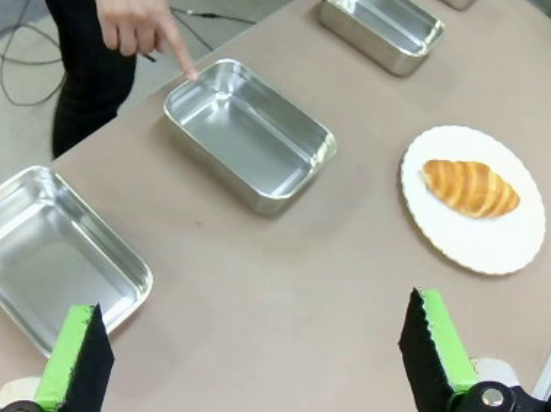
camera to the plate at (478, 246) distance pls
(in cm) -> About 59.4 centimeters.
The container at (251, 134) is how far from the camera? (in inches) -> About 25.3 inches from the camera.
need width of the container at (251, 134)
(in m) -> Maybe 0.183 meters.
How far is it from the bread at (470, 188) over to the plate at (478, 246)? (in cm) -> Looks like 7.3 centimeters.
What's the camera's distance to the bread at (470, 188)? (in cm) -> Estimated at 60.7 centimeters.
